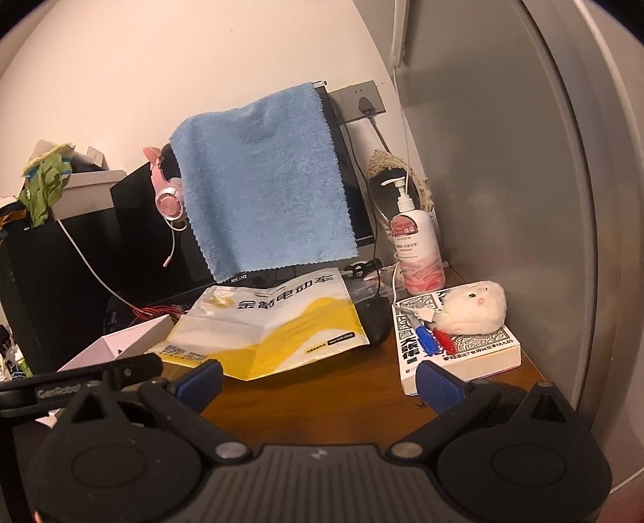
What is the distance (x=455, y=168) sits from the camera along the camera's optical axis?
0.35 meters

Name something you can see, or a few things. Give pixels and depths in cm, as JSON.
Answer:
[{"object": "book", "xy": [459, 344], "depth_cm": 27.7}, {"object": "blue towel", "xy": [261, 180], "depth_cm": 56.2}, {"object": "plush toy", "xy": [475, 306], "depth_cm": 27.0}, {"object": "pump bottle", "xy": [416, 250], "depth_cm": 45.3}]

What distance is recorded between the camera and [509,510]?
0.03m

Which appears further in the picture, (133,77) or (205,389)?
(133,77)

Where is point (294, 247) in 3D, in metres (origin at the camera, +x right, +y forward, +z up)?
(-0.055, 0.604, 0.091)

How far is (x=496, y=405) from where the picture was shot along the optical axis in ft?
0.25

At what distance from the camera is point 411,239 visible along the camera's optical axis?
0.45 meters

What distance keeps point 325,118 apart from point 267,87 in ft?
0.77

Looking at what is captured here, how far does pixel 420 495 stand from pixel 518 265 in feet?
0.94

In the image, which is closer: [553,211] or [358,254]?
[553,211]

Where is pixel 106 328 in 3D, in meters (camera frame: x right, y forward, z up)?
(-0.481, 0.541, -0.082)

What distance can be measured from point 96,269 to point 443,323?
0.74 metres

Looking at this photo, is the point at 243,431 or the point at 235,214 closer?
the point at 243,431

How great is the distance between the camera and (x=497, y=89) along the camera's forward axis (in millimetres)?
166

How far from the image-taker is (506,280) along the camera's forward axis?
297 mm

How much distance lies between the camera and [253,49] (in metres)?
0.57

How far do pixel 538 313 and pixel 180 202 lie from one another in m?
0.63

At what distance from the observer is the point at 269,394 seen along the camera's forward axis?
361 mm
